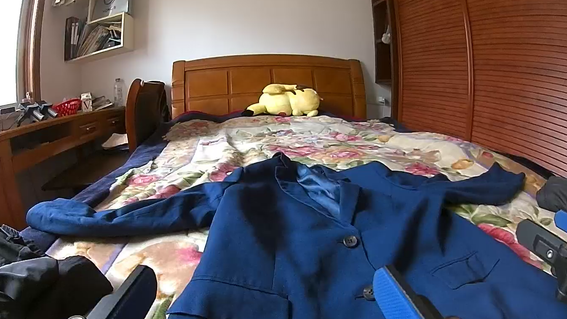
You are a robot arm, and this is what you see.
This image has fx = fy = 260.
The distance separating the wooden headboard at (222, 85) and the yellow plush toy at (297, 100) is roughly 0.55 m.
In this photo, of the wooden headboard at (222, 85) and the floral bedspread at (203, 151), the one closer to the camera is the floral bedspread.
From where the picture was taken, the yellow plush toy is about 1.53 m away.
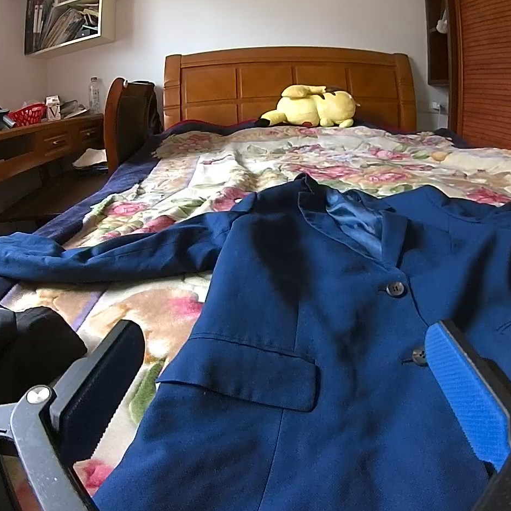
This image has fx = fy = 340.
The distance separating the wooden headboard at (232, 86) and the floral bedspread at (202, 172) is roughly 0.92 m.
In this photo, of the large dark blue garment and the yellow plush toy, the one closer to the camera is the large dark blue garment.
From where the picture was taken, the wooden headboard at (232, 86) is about 1.69 m away.
